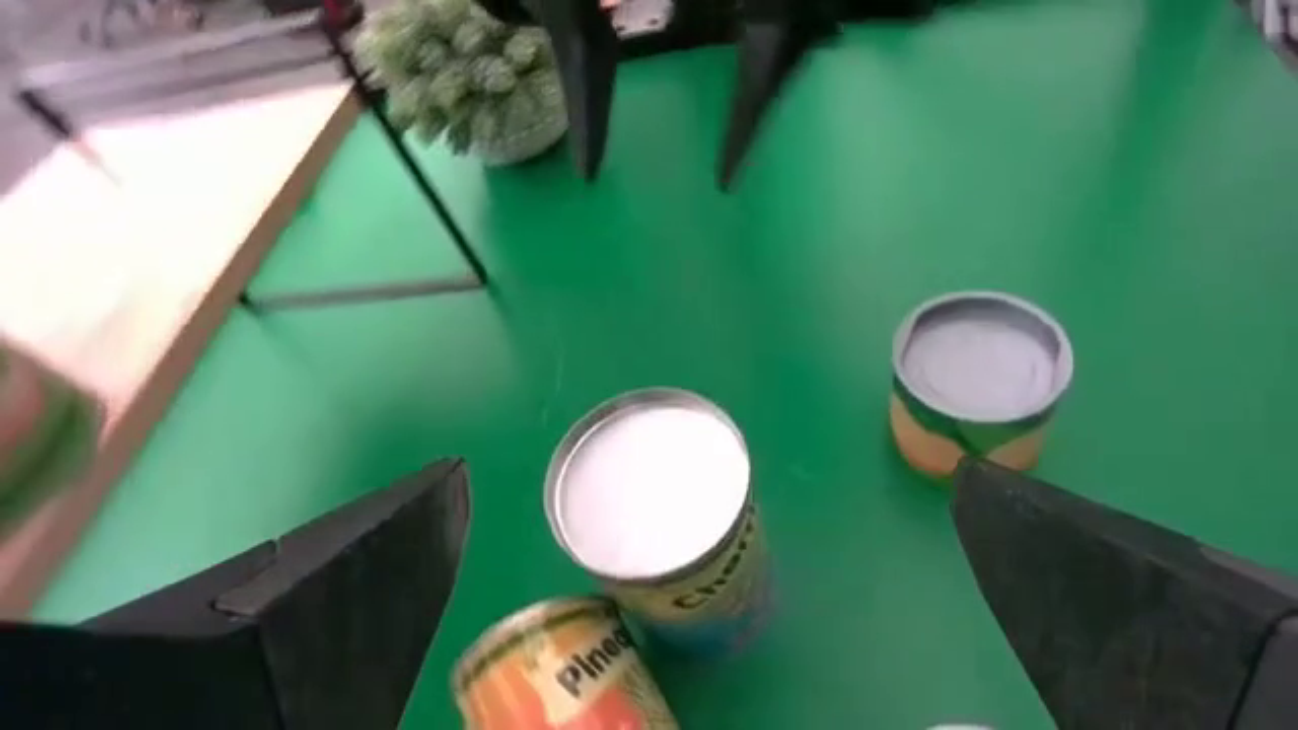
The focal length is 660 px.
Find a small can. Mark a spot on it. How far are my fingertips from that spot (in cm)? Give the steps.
Where the fingertips would meet: pixel (715, 486), depth ≈ 11.0 cm
Small can: pixel (652, 507), depth ≈ 20.1 cm
Ahead = object depth − fingertip depth = 20.1 − 11.0 = 9.1 cm
Right of the fingertips ≈ -1.1 cm
Down from the fingertips ≈ 2.3 cm
Distance = √(ahead² + right² + down²) = √(9.1² + (-1.1)² + 2.3²) = 9.5 cm
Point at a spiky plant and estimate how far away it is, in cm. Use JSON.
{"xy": [461, 67], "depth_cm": 42.6}
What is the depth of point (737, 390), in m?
0.341
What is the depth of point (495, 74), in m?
0.425
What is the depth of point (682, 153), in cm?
48.0
